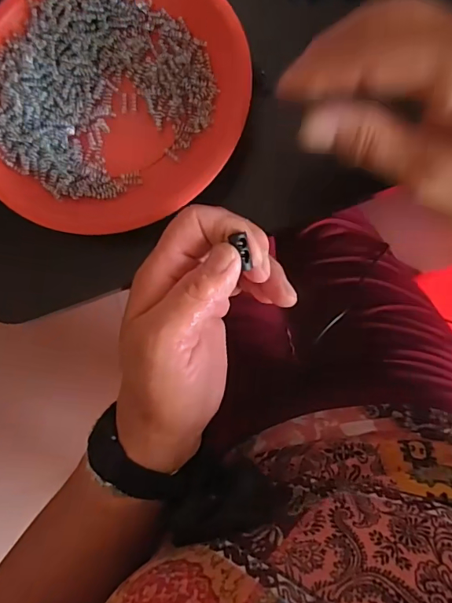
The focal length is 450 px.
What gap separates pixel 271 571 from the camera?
224mm

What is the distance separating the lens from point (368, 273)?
492 mm

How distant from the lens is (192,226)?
0.22 meters

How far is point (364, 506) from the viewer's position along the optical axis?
244 millimetres

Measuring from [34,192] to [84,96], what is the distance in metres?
0.08

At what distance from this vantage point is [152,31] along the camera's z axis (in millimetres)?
312

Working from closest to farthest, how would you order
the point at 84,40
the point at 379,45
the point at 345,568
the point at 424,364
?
the point at 379,45
the point at 345,568
the point at 84,40
the point at 424,364

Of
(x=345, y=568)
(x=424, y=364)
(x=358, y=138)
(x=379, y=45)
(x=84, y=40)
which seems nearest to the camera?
(x=379, y=45)

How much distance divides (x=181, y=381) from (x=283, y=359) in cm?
29.4

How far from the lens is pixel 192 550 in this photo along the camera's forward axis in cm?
25.0

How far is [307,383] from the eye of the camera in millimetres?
486

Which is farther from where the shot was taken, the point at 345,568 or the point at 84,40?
the point at 84,40

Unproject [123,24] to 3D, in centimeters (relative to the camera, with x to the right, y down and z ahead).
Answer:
(-7.3, -19.8, 31.2)

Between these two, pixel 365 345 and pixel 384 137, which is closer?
pixel 384 137

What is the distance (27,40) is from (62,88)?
40 millimetres

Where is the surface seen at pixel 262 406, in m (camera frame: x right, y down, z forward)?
(0.039, 0.109, 0.483)

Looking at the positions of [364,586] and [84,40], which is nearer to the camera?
[364,586]

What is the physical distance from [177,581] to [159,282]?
14.7cm

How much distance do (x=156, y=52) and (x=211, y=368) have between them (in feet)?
0.75

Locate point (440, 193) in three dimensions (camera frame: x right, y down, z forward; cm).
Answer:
(9.2, -4.7, 19.0)

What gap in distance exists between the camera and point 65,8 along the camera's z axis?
0.999 ft

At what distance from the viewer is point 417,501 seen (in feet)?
0.77

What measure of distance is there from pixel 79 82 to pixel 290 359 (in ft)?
1.08
